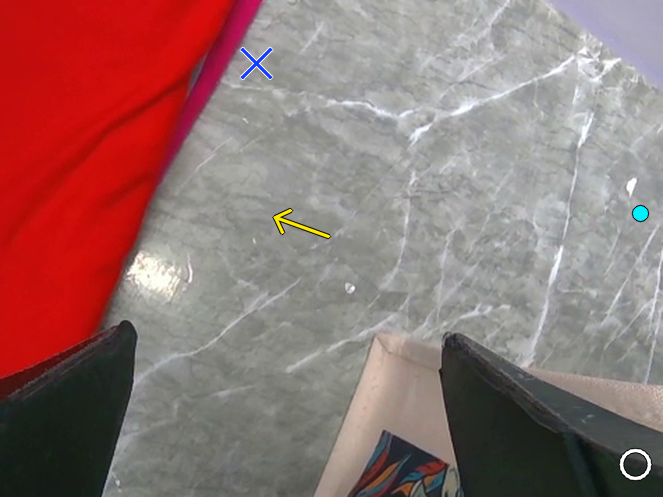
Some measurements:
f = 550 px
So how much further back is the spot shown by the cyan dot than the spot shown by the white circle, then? Approximately 15.0 inches.
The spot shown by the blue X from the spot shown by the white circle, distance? Approximately 13.0 inches.
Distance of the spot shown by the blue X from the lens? Approximately 13.7 inches.
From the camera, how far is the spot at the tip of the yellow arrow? Approximately 13.5 inches.
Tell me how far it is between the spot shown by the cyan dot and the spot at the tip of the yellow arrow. Approximately 11.7 inches.
